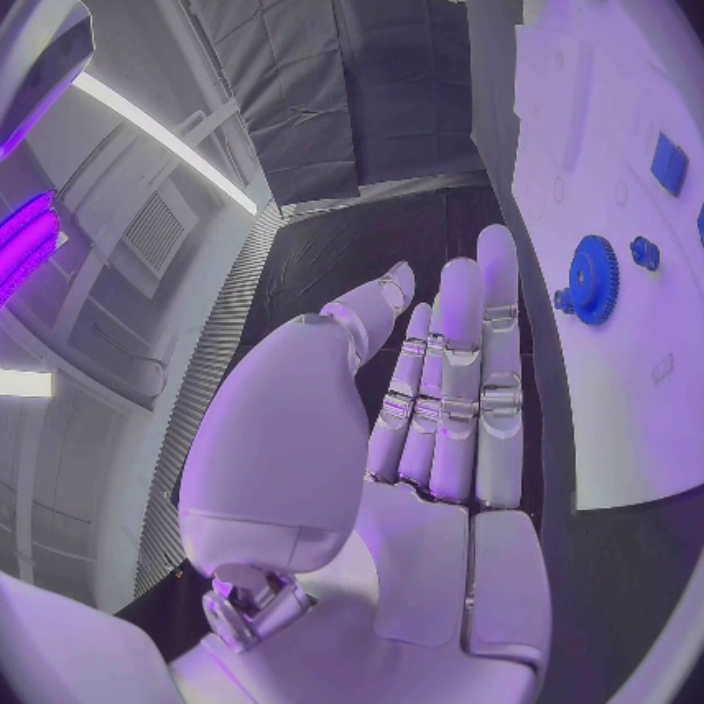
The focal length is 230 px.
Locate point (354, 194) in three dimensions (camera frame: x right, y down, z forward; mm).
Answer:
(15, -744, 1204)

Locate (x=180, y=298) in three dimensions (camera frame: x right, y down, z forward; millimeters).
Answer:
(-1402, -349, 1496)

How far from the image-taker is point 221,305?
1352 millimetres

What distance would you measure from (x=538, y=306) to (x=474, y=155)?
1055 mm

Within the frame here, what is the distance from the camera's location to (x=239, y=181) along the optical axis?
2126mm

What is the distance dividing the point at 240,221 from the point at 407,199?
1559 mm

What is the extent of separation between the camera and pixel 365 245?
1030 mm

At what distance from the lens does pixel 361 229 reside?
1097 mm

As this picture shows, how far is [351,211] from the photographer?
1201mm

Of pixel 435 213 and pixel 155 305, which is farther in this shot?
pixel 155 305

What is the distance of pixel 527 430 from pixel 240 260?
1805 mm

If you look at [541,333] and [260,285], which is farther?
[260,285]

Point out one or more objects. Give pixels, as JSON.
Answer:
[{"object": "gear", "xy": [589, 278]}]

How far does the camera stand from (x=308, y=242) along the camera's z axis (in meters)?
1.227

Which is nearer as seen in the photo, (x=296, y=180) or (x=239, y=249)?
(x=296, y=180)

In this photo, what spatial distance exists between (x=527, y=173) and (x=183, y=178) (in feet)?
8.228

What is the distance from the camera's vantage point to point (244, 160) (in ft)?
6.923

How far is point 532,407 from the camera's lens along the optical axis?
54.0cm
